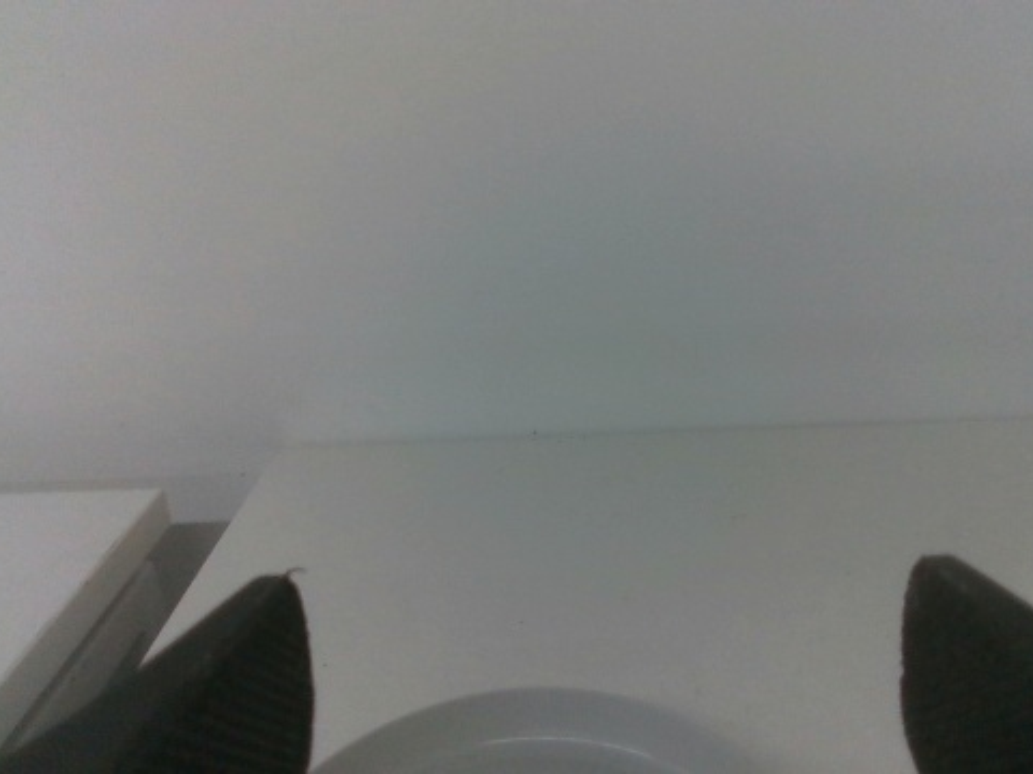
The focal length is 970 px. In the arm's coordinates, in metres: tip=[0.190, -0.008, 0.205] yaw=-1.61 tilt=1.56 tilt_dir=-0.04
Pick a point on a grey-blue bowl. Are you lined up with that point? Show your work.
Grey-blue bowl: at (511, 736)
Where the gripper would land if lowered straight down: below the picture
Offset right in the picture ≈ -0.033 m
Offset up in the picture ≈ 0.203 m
Picture right, in the arm's axes = (cos(yaw), sin(yaw)) = (cos(-1.61), sin(-1.61)) = (-0.039, -0.999)
Picture up, in the arm's axes = (-sin(yaw), cos(yaw)) = (0.999, -0.039)
Move = offset right * picture right + offset up * picture up = -0.033 * (-0.039, -0.999) + 0.203 * (0.999, -0.039) = (0.204, 0.025) m
New position = tip + move = (0.190, -0.008) + (0.204, 0.025) = (0.394, 0.017) m
Length of the move = sqrt(0.204^2 + 0.025^2) = 0.206 m
Lined up (within 0.02 m)? 0.206 >= 0.02, so no
